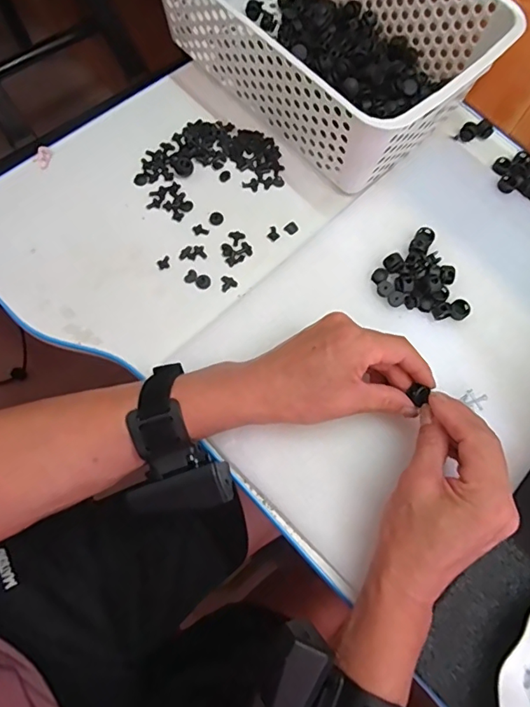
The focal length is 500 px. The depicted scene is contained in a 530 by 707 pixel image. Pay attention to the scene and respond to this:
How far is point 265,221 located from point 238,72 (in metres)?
0.148

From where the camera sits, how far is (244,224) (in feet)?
1.492

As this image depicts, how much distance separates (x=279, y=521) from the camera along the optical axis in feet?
1.258

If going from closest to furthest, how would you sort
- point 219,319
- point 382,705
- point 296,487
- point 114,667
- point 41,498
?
point 382,705
point 41,498
point 296,487
point 219,319
point 114,667

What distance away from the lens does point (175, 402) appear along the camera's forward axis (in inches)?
13.57

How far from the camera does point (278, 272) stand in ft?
1.432

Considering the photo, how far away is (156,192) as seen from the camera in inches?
18.18

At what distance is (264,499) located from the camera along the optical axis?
0.385 metres

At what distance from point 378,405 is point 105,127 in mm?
372

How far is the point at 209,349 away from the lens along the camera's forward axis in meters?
0.417

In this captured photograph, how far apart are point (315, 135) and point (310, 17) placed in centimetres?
18.5

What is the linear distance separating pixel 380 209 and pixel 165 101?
246 millimetres

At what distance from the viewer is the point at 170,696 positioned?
475 millimetres

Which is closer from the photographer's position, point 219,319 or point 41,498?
point 41,498

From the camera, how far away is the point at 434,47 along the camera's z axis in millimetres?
481

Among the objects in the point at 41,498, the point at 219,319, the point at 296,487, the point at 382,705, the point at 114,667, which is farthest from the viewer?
the point at 114,667

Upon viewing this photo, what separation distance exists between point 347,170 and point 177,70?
22.5cm

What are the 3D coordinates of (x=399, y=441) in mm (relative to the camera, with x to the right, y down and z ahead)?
(108, 70, 397)

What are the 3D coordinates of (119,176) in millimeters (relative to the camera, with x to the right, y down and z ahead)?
(-134, -165, 460)

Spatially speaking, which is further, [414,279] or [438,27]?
[438,27]

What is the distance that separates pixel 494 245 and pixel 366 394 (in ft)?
0.708

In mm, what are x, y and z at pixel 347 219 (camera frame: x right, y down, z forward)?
(78, -125, 450)

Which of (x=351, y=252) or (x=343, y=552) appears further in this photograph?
(x=351, y=252)
